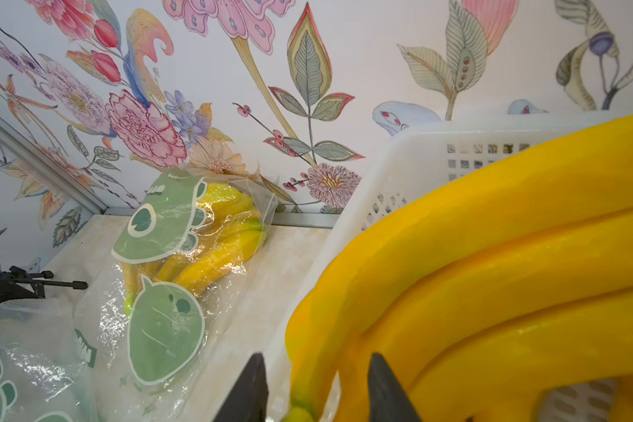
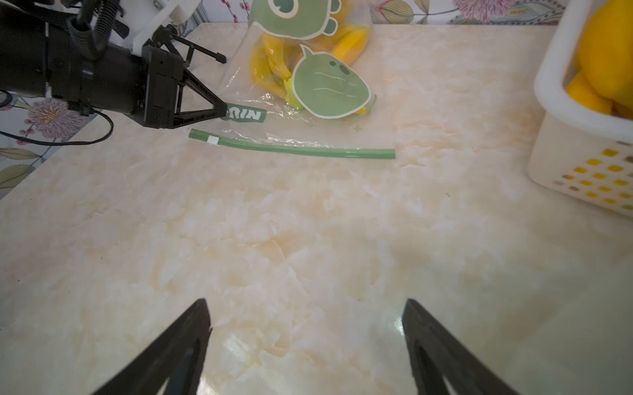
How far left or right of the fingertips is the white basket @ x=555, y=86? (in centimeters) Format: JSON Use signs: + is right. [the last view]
{"right_cm": 16}

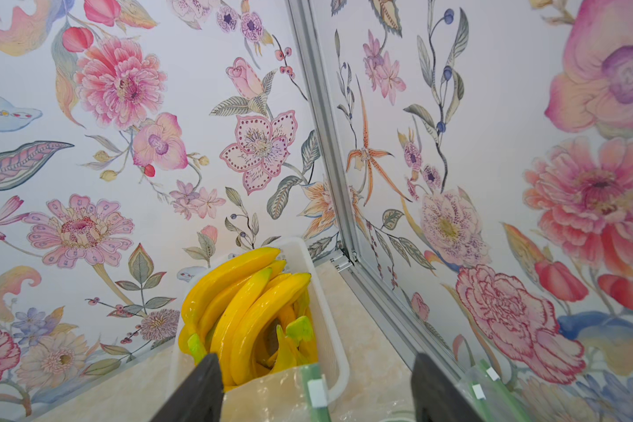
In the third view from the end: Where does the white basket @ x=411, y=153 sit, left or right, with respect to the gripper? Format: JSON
{"estimate": "right"}

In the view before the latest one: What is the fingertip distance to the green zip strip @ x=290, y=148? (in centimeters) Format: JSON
{"estimate_cm": 25}

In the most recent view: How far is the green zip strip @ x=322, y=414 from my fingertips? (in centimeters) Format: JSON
{"estimate_cm": 14}

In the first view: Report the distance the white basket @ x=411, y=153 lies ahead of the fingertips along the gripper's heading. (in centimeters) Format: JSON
{"estimate_cm": 19}

